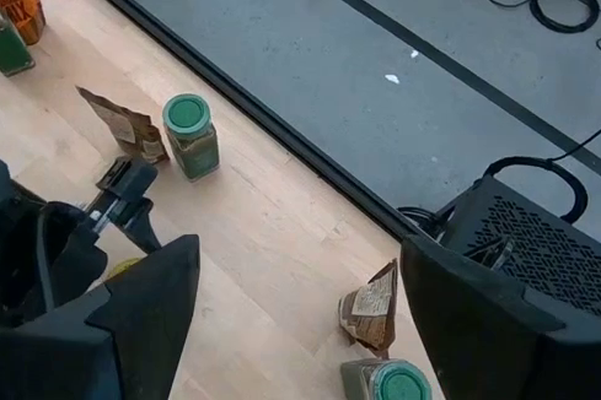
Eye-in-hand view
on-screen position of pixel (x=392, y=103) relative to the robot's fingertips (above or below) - above
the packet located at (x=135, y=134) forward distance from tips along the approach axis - 30.3 cm
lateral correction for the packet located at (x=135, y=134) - left
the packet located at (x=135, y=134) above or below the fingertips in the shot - above
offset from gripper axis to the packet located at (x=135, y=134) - left: 14.1 cm / down: 4.4 cm
